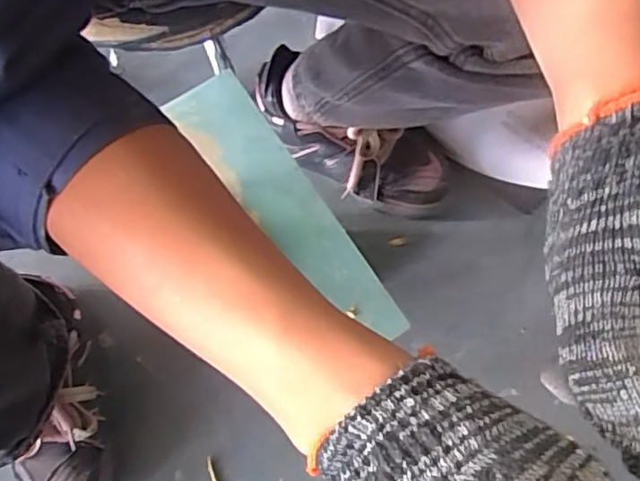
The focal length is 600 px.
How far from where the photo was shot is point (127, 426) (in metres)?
0.64

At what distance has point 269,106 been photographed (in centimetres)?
69.5

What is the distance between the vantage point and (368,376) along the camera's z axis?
206 millimetres

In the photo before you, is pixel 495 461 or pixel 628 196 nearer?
pixel 495 461

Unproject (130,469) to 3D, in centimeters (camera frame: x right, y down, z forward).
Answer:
(-20.9, 25.1, 62.0)

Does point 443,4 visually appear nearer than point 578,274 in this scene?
No

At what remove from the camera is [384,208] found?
0.75 m

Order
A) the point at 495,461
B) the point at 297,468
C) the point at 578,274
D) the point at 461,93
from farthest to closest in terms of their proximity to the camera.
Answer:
the point at 297,468 > the point at 461,93 > the point at 578,274 > the point at 495,461

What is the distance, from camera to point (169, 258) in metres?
0.24

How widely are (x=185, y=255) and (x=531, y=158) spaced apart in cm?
54.2

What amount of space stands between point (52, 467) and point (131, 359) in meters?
0.15

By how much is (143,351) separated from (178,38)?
0.33 m

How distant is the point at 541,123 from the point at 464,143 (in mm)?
93

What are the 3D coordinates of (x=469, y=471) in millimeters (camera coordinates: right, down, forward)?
(45, 70, 177)

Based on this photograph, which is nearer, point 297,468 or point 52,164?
point 52,164

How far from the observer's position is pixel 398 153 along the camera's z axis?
0.72 m

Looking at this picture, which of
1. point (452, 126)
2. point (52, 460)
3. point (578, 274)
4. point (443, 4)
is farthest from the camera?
point (452, 126)

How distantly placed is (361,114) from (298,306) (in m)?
0.39

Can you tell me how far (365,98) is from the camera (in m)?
0.55

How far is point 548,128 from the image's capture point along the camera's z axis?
655mm

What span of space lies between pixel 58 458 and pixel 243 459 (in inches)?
7.60

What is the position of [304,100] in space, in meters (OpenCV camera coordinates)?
(-0.018, -0.137, 0.638)

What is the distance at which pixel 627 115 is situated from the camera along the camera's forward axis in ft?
0.78
